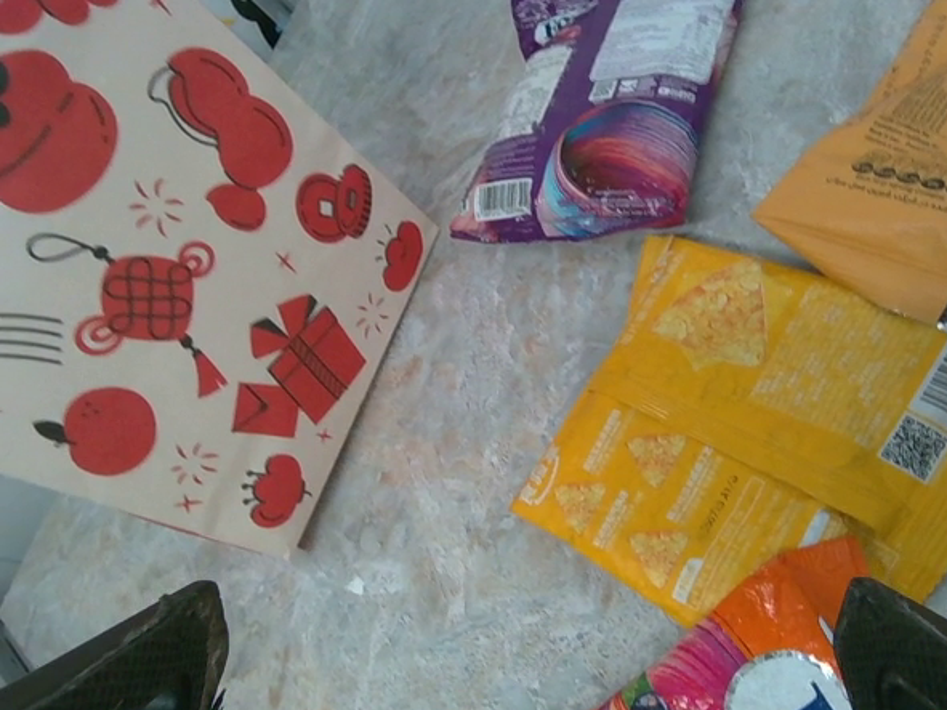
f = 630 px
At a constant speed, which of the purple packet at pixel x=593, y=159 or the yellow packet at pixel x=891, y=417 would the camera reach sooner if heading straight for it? the yellow packet
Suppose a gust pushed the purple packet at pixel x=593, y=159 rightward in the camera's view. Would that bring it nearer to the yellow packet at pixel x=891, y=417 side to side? yes
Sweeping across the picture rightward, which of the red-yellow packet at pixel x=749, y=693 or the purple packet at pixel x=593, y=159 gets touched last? the red-yellow packet
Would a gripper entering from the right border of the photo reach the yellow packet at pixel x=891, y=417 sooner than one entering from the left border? yes
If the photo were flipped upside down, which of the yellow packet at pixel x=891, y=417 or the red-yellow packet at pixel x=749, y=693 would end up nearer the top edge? the red-yellow packet
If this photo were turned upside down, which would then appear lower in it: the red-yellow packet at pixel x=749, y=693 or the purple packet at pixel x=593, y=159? the purple packet
